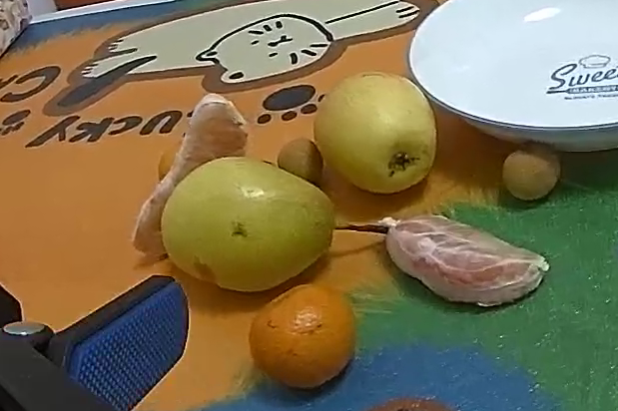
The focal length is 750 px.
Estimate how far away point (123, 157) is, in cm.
47.8
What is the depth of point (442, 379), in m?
0.276
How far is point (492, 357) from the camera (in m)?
0.281
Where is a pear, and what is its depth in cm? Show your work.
Position in the image: (374, 119)
Endpoints: (314, 133), (436, 133)
Size in the image = 436 - 314 = 122 px
Actual size ~ 6.2 cm
Depth = focal length * actual size / size in the image = 750 * 6.2 / 122 = 38.1 cm
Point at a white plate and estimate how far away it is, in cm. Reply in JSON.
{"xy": [590, 52], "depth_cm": 45.1}
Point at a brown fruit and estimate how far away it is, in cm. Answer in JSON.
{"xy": [529, 173], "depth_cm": 34.5}
